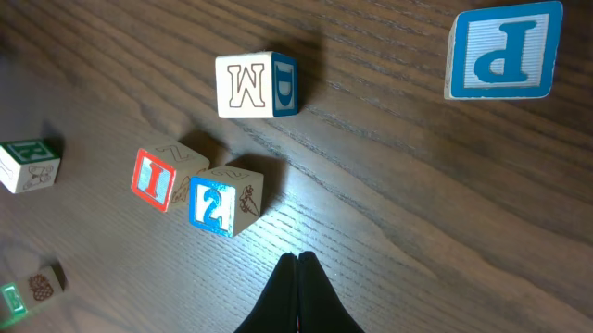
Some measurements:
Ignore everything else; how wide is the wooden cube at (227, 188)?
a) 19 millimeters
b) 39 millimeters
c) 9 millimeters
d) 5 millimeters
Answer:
b)
